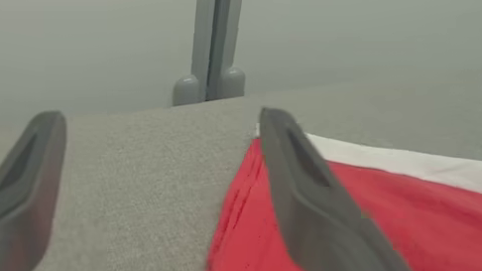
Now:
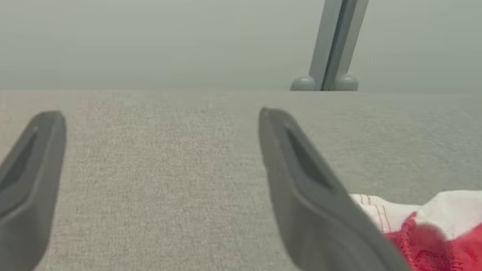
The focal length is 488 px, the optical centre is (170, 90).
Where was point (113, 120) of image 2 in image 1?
out of view
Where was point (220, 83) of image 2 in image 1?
[92, 98]
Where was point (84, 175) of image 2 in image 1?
out of view
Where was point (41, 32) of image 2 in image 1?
out of view
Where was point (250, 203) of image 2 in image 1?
out of view
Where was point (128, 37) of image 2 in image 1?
out of view
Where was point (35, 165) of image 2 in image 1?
on the gripper
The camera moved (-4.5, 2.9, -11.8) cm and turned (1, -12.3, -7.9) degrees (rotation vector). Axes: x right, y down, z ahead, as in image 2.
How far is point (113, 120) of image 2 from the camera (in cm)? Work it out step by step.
Same point in image 1: out of view, so can't triangulate
Estimated depth ≈ 42.2 cm
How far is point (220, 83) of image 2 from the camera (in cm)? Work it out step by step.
Same point in image 1: (92, 98)
Lens distortion: small
With the camera's turn undone = (92, 98) rotated by (-1, 12.3, 7.9) degrees = (196, 103)
Parallax in x = 196 - 220 = -24 px
Pixels from centre = 196 - 170 = 26 px
Depth = (focal length × move right - pixels from centre × move ahead) / parallax = (488 × (-4.5) - 26 × (-11.8)) / (-24) = (-2196 - (-306.8)) / (-24) = -1889.2 / (-24) = 78.7 cm
